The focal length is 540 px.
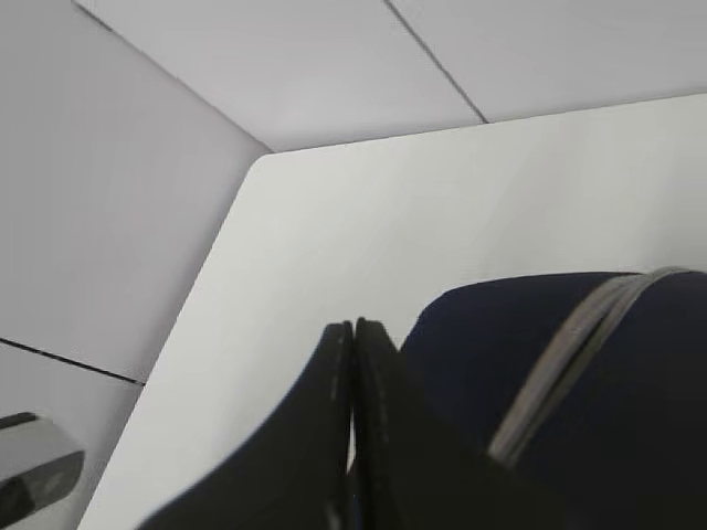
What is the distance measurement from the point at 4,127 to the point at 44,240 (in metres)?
0.14

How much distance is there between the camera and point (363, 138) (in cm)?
68.2

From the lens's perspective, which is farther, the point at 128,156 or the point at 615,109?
the point at 128,156

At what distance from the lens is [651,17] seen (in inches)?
13.56

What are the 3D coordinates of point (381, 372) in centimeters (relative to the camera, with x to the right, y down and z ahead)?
(0.4, 2.2, 9.3)

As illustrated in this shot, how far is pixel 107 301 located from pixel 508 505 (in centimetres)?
77.5

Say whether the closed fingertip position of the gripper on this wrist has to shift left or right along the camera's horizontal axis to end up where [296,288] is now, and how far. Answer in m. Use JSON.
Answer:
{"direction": "left", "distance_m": 0.066}

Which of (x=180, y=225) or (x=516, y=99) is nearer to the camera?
(x=516, y=99)

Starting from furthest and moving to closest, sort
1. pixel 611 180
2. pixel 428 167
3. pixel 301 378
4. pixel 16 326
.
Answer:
pixel 16 326 → pixel 428 167 → pixel 611 180 → pixel 301 378

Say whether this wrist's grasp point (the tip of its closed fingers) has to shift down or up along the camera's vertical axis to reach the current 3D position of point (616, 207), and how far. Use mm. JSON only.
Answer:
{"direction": "up", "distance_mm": 52}

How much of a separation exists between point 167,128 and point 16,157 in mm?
192

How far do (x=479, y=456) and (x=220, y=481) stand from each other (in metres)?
0.03

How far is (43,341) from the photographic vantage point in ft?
2.29

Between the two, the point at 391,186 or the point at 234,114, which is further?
the point at 234,114

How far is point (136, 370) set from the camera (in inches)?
30.78

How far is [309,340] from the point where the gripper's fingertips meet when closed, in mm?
438

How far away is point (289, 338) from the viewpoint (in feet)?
1.89

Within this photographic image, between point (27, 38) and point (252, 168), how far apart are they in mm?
324

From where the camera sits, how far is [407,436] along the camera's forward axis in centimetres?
7.5

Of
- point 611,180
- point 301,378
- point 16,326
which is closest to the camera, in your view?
point 301,378

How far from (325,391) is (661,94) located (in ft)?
1.36

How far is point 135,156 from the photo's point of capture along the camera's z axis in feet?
2.45

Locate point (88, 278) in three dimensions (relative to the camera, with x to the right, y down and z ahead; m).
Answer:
(-0.355, 0.045, 0.726)

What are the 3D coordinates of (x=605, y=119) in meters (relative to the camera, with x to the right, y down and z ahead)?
(0.196, -0.098, 0.429)

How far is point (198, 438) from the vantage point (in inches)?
23.82

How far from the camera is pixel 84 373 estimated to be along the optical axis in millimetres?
734

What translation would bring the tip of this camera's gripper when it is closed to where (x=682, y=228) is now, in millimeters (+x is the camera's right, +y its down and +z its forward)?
(210, -36, 229)
